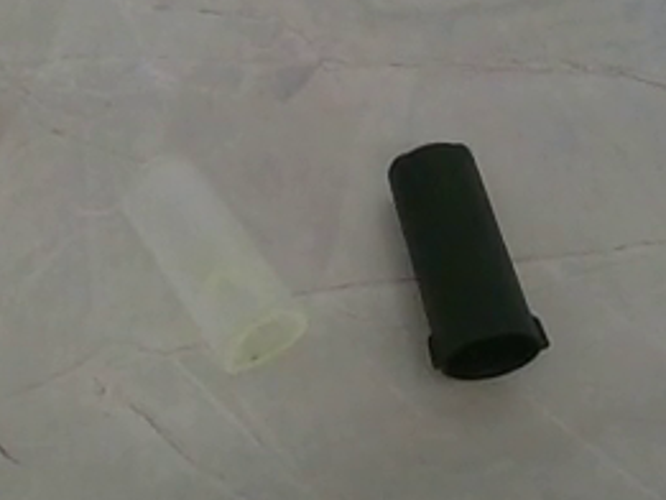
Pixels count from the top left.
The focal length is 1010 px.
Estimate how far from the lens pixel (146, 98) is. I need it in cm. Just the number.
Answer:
19.0
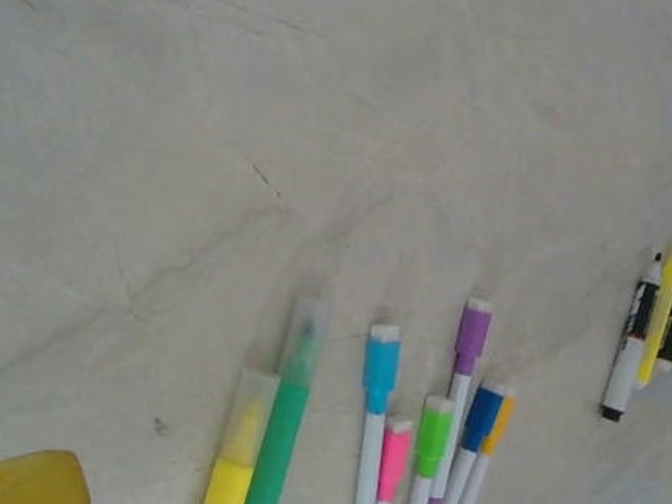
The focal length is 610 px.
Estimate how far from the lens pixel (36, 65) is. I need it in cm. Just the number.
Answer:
18.3
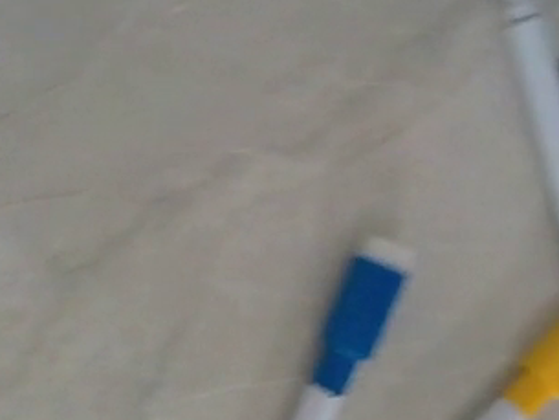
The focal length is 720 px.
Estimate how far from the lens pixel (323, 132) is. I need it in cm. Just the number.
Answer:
18.8
